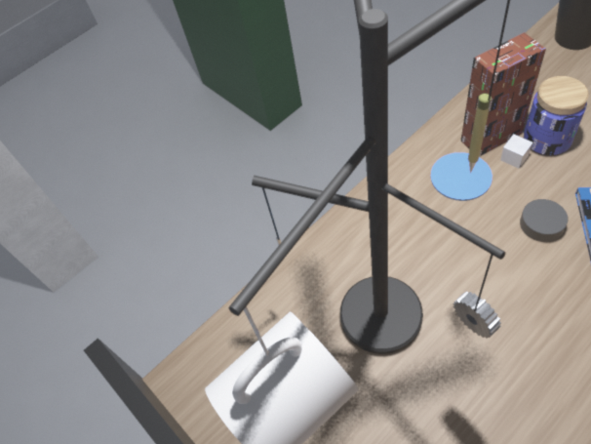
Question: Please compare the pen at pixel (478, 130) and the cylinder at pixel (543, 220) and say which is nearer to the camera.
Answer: the pen

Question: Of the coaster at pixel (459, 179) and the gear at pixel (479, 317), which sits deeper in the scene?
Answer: the coaster

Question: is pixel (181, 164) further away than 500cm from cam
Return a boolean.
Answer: false

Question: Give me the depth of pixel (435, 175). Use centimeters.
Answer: 83.0cm

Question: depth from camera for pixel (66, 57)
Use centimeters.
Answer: 261.6cm

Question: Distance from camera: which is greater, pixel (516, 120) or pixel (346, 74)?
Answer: pixel (346, 74)

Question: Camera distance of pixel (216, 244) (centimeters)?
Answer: 191.9cm

